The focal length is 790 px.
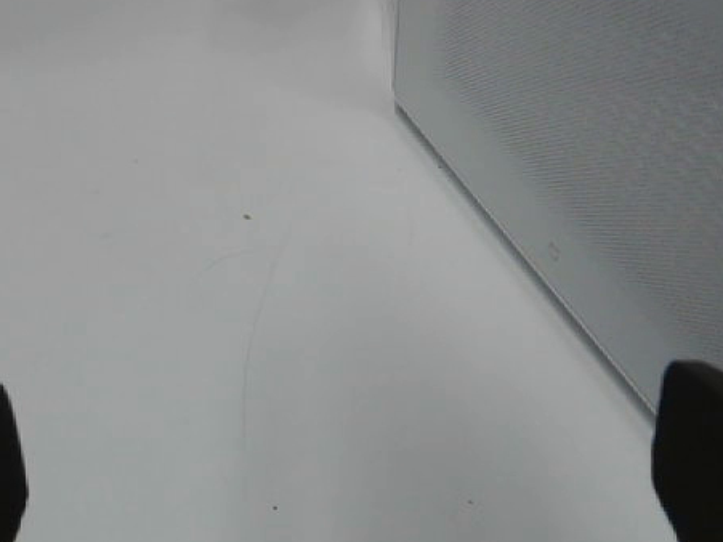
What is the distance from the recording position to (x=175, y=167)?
1.667 feet

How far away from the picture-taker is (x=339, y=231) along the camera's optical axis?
473mm

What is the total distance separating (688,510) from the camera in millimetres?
116

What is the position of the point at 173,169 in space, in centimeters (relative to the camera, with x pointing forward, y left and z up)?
(50.7, 12.1, 6.6)

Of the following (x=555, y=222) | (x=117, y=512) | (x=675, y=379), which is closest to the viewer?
(x=675, y=379)

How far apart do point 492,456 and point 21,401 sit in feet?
0.776

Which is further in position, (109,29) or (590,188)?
(109,29)

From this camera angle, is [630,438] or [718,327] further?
[630,438]

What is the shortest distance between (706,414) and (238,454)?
302 mm

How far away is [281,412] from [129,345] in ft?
0.307

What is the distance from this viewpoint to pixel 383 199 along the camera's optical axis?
49.0cm

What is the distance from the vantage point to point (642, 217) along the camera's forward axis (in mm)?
347

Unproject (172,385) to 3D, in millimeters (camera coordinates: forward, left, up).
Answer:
(407, 97, -59)

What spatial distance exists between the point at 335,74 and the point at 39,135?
20.9 cm

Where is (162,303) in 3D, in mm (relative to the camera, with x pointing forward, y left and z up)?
(439, 111, -18)

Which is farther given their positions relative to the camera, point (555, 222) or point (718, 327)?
point (555, 222)

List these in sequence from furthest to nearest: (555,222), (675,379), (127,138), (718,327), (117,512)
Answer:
1. (127,138)
2. (555,222)
3. (117,512)
4. (718,327)
5. (675,379)

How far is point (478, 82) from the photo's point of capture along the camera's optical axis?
43.2 centimetres

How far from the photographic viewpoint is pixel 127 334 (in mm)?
427

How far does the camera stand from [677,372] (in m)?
0.117

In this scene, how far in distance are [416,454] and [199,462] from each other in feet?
0.340

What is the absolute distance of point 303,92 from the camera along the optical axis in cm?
55.6

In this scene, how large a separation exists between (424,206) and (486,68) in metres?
0.099
